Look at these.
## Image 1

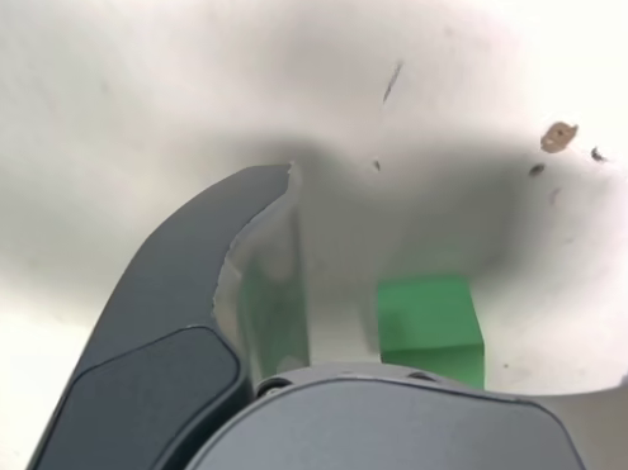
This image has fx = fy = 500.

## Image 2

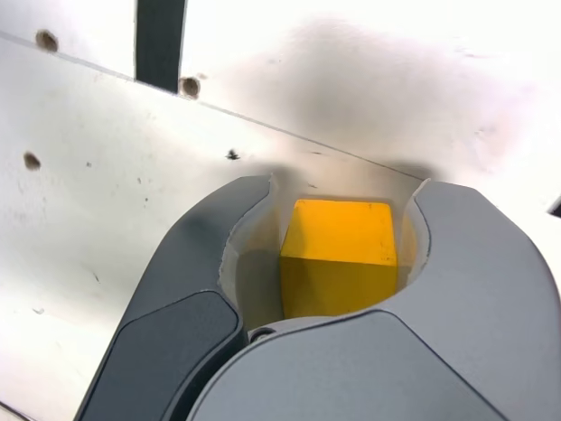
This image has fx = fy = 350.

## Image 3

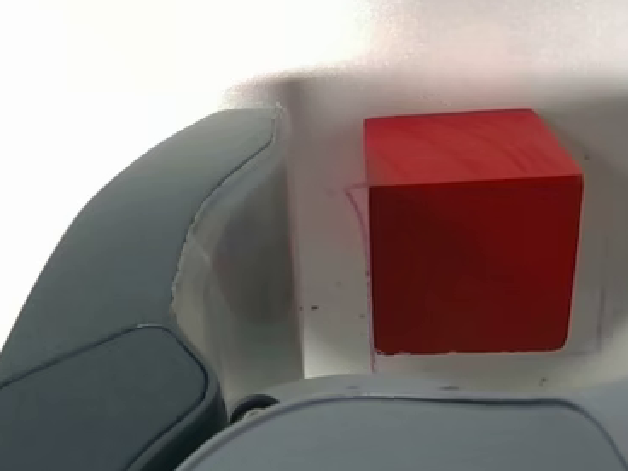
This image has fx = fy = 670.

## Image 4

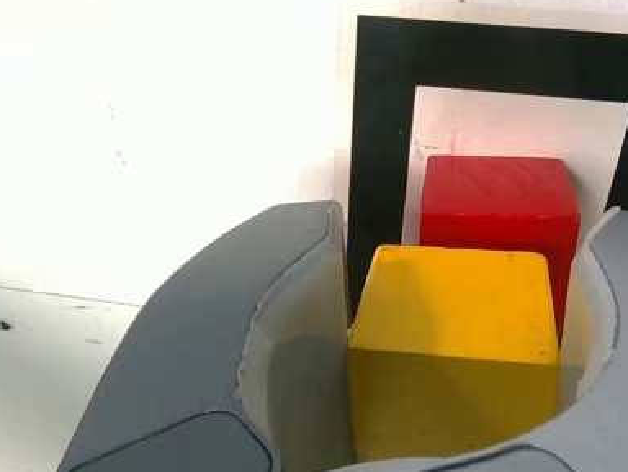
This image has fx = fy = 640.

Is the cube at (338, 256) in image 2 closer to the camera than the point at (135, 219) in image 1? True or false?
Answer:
True.
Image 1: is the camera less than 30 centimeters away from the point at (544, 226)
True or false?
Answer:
True.
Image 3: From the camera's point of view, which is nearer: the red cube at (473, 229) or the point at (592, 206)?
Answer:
The red cube at (473, 229).
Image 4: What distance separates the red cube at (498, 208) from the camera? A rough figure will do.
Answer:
16 centimeters.
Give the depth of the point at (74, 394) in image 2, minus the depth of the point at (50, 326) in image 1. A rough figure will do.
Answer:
7 centimeters.
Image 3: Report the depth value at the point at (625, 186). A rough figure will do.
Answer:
17 centimeters.
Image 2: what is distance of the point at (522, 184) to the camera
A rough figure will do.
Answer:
15 centimeters.
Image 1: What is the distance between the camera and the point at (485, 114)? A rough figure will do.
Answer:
18 centimeters.
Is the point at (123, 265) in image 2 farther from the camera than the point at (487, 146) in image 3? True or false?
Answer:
True.
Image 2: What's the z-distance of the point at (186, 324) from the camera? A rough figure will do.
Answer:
7 centimeters.
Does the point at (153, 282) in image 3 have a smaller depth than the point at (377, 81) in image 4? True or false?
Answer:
True.
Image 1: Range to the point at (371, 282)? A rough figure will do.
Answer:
23 centimeters.
